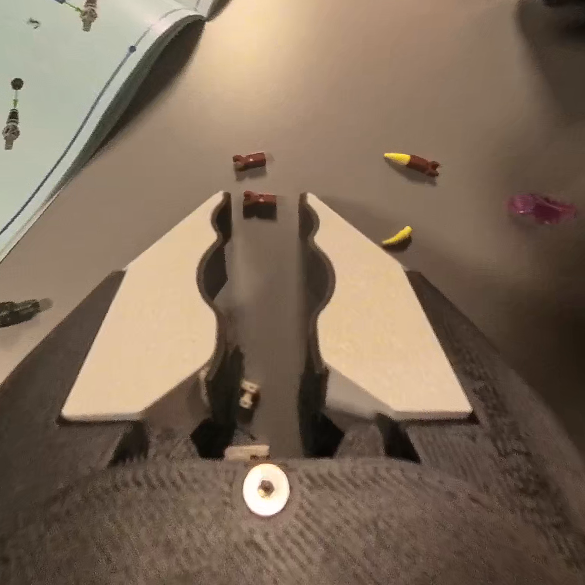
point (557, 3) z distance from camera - 18.1 cm
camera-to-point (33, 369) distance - 7.0 cm
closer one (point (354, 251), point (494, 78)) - Point (354, 251)
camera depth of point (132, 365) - 7.2 cm
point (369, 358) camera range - 7.7 cm
